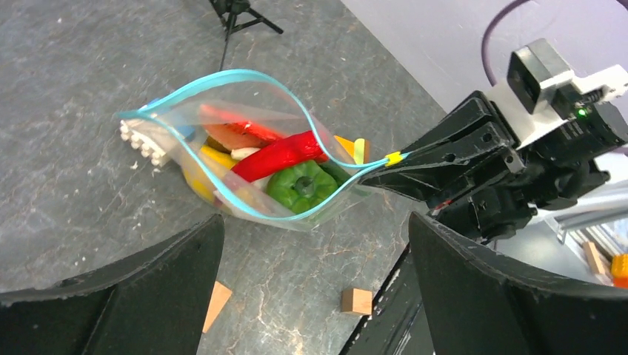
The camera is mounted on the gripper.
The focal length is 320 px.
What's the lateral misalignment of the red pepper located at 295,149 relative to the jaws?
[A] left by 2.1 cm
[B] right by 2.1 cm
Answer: [A]
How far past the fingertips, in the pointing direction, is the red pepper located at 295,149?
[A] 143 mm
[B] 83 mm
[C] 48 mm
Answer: [A]
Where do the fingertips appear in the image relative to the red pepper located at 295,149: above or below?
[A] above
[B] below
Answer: [B]
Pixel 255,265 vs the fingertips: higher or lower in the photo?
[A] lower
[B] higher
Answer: [A]
